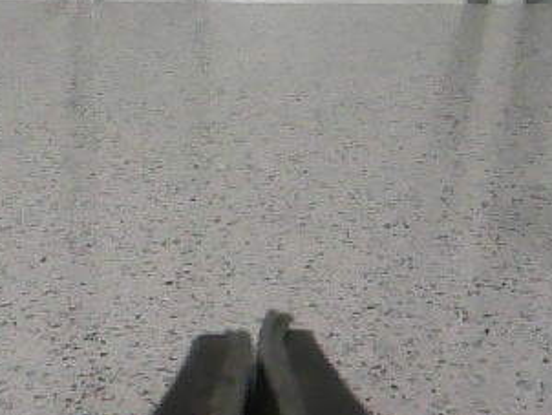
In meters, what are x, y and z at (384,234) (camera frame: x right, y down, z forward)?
(0.040, 0.010, 0.333)

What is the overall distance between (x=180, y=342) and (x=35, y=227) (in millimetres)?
98

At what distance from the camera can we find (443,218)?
345mm

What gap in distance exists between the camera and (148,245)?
0.33 meters

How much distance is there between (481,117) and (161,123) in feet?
0.52

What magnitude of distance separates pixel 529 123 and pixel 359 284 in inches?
7.12

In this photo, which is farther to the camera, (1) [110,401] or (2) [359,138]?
(2) [359,138]

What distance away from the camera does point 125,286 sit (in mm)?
300

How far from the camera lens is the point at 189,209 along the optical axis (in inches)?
13.88

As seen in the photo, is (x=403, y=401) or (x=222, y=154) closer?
(x=403, y=401)

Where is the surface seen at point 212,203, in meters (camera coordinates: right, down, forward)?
(-0.025, -0.001, 0.356)

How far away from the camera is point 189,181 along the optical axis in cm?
37.6

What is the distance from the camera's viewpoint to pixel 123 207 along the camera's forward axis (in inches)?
13.87

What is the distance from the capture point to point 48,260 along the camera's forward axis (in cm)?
31.4

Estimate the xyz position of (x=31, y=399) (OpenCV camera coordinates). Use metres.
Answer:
(-0.067, 0.052, 0.245)

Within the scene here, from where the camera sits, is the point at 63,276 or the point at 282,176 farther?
the point at 282,176

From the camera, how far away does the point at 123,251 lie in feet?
1.05

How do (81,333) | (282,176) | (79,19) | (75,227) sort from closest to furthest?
(81,333) < (75,227) < (282,176) < (79,19)

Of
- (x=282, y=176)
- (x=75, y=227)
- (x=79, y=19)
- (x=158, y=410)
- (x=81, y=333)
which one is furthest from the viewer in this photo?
(x=79, y=19)

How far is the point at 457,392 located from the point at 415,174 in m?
0.15

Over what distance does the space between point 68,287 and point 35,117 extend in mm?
173

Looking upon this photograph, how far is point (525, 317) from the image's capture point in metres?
0.28

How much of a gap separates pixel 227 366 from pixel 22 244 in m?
0.23
